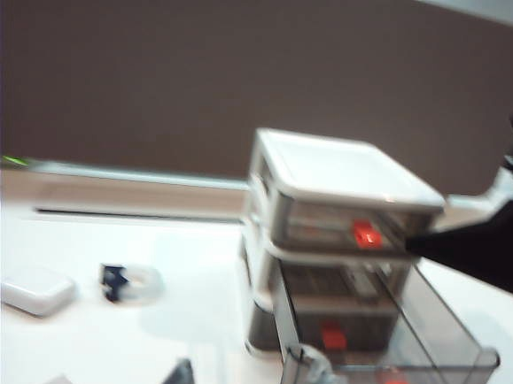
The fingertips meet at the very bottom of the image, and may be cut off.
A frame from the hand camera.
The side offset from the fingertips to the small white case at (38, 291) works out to 202mm to the left.
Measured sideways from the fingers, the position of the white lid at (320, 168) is 31mm to the right.
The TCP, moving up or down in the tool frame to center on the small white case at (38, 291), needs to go 139mm down.
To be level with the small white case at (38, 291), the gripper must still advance 195mm.
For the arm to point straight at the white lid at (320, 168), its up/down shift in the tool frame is 51mm down.
